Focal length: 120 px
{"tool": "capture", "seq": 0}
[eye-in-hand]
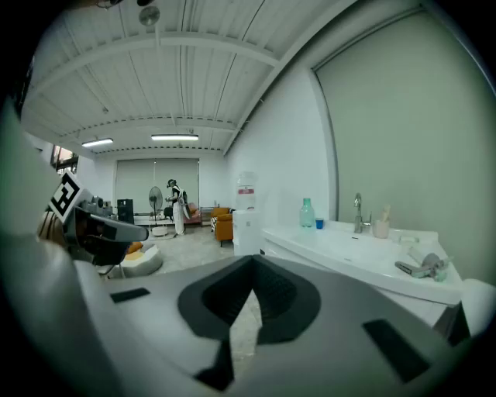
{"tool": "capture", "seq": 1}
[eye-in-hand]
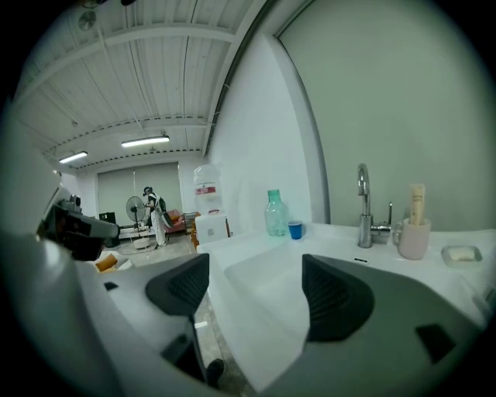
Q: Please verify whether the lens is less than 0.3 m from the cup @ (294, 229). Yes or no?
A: No.
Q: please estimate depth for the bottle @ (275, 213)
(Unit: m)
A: 0.6 m.
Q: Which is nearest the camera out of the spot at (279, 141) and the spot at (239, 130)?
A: The spot at (279, 141).
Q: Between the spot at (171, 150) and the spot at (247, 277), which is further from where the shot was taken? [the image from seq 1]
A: The spot at (171, 150).
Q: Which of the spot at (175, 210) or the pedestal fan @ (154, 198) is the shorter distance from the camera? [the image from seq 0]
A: The spot at (175, 210).
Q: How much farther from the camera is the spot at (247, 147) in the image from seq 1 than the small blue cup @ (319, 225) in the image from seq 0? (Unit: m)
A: 0.3 m.
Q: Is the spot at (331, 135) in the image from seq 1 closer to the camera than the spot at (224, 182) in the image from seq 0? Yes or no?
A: Yes.
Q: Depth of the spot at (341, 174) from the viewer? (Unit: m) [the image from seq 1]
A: 0.5 m.
